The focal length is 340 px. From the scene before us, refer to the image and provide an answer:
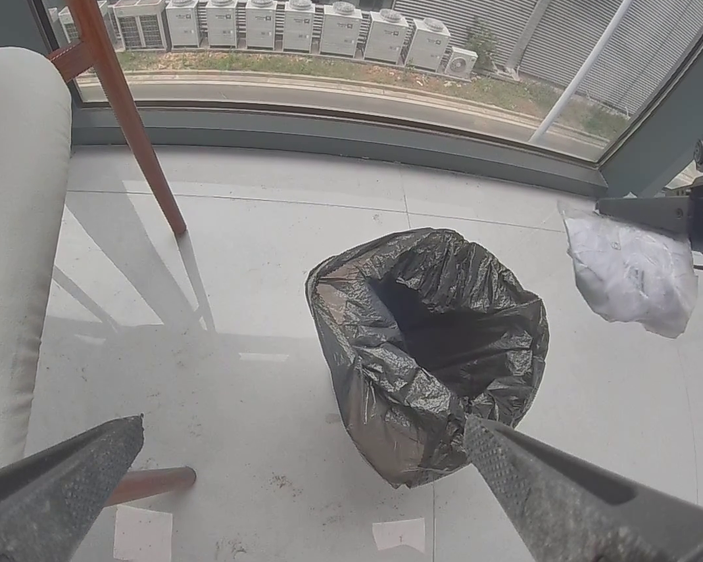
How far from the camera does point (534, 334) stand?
37.0cm

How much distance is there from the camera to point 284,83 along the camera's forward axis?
64.6 centimetres

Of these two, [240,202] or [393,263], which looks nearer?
[393,263]

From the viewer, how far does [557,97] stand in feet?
2.30

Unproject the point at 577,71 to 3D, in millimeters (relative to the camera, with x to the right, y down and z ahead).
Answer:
(526, -449, 630)

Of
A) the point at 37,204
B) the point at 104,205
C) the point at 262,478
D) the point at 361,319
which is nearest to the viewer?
the point at 37,204

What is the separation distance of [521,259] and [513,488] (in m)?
0.76

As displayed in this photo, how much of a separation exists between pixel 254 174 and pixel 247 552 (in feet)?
2.23

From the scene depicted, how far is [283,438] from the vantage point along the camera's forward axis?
48.8 centimetres

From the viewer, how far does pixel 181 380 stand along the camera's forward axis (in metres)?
0.48

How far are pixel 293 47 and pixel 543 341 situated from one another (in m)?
0.64

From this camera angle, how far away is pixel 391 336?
0.34 m

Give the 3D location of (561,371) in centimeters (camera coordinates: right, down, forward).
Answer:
(43.0, 18.4, 65.0)

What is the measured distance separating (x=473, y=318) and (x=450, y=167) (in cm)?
51.8

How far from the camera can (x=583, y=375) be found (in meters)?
0.66

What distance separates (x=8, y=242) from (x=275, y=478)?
47.5cm

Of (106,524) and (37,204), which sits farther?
(106,524)

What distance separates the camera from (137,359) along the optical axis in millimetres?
475

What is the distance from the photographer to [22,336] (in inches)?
3.94

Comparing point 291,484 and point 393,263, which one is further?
point 291,484

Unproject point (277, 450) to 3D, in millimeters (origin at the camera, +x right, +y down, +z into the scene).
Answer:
(-104, 256, 479)

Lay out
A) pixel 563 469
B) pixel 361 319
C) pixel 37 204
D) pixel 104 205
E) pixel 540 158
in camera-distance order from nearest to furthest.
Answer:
pixel 563 469, pixel 37 204, pixel 361 319, pixel 104 205, pixel 540 158

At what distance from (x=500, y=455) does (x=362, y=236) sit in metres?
0.61
